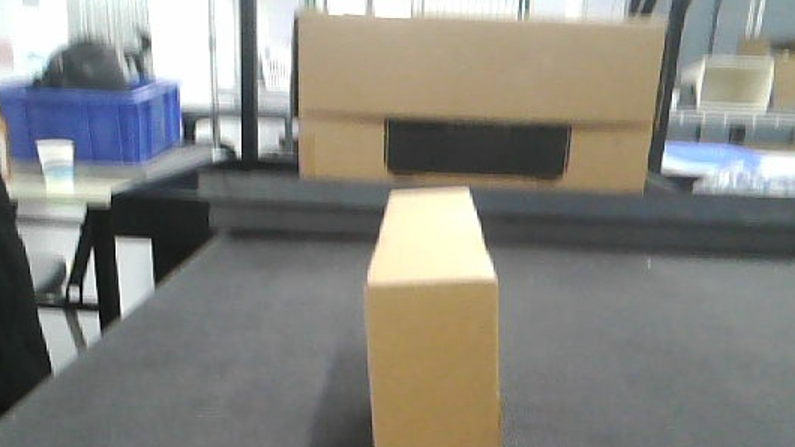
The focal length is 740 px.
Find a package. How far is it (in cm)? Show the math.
Location: (431, 344)
Edge pixels: (367, 347), (498, 344)
Size in the image = √((498 − 367)² + (347 − 344)²) = 131 px
True size ≈ 5.4 cm
Distance = focal length × true size ÷ size in the image = 740 × 5.4 ÷ 131 = 30.5 cm
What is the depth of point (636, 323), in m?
0.70
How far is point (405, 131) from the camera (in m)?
0.99
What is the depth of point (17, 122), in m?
1.75
